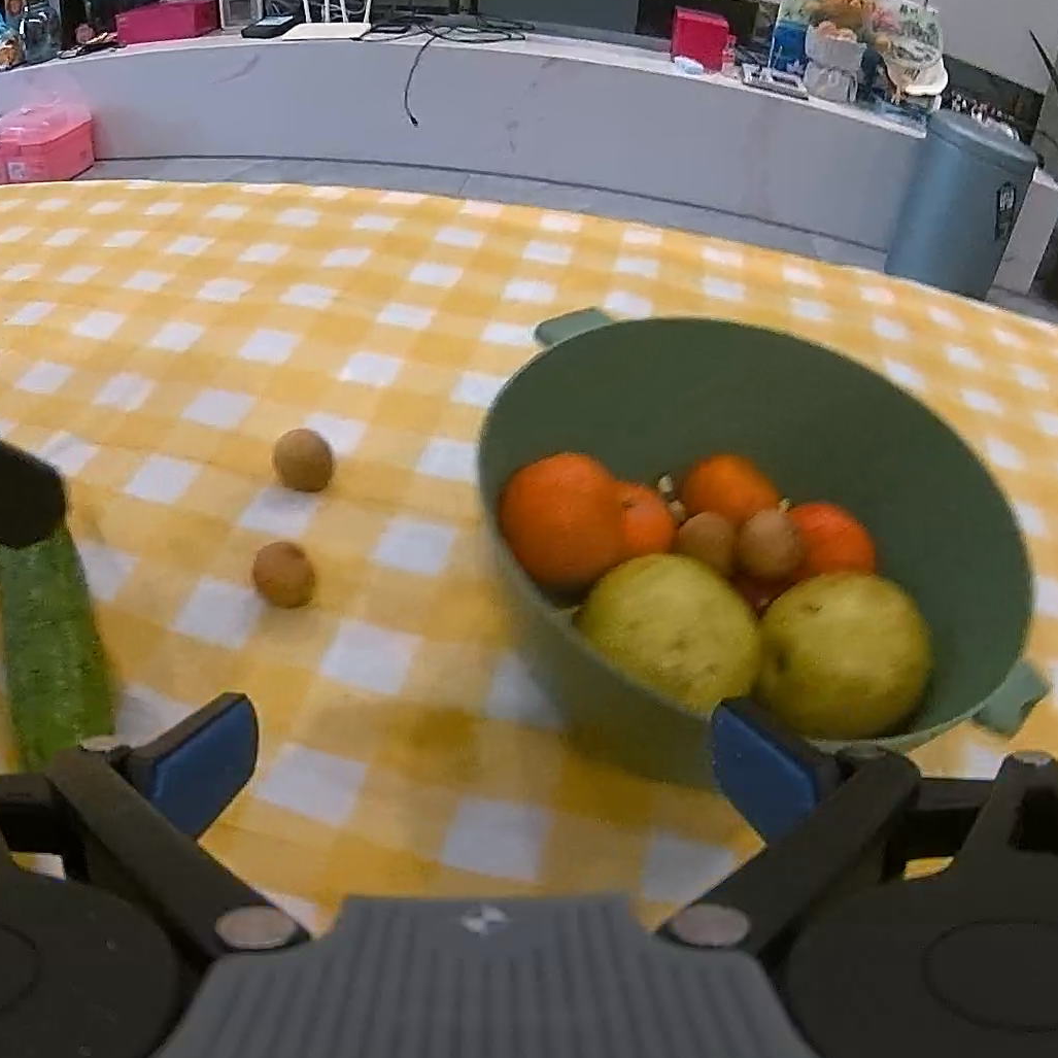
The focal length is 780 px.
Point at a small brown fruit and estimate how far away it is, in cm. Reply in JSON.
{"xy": [281, 574], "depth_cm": 28.3}
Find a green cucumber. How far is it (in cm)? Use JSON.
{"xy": [59, 681], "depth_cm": 22.5}
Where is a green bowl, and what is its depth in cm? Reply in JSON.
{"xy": [648, 397], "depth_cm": 31.3}
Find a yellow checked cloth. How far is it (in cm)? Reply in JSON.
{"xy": [167, 328], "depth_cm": 42.6}
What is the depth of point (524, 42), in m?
1.52
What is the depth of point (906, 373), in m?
0.44
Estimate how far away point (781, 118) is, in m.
1.41
